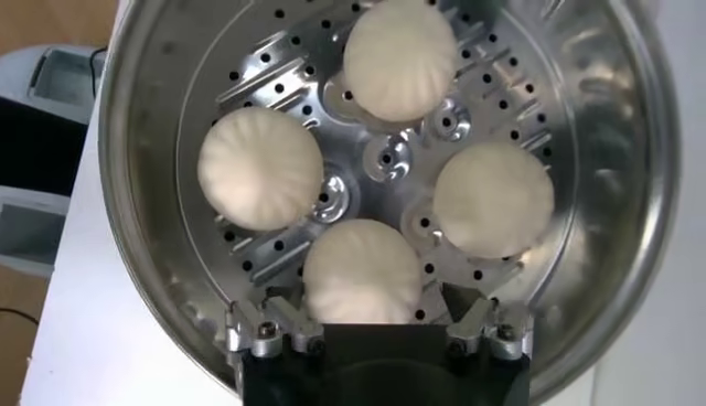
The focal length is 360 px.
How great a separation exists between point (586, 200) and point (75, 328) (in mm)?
479

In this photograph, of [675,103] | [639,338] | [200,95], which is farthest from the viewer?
[639,338]

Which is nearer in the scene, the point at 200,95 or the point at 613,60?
the point at 613,60

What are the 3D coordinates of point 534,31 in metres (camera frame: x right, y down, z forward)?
(0.126, -0.123, 0.254)

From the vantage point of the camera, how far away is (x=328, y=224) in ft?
0.812

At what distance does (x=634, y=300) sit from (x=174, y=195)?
0.889ft

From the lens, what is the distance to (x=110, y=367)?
14.61 inches

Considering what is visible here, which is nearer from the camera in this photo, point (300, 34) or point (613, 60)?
point (613, 60)

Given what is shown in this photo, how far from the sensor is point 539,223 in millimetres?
220

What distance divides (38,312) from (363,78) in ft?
4.112

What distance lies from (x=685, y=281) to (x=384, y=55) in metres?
0.356

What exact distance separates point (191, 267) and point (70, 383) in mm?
276

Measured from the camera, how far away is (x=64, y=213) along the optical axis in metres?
0.831

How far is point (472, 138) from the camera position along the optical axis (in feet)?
0.850

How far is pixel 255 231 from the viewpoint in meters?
0.243

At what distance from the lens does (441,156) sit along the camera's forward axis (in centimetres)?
25.7

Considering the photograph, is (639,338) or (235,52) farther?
(639,338)

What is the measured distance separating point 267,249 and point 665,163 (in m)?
0.236

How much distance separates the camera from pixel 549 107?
0.260 metres

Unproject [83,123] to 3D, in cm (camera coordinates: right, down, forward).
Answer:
(-61.7, -18.4, 80.7)

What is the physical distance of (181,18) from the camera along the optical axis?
0.661 ft

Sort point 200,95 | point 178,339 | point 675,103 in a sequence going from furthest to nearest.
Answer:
point 200,95
point 675,103
point 178,339

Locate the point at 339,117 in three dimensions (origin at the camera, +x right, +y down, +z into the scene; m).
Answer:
(-0.013, -0.061, 0.253)
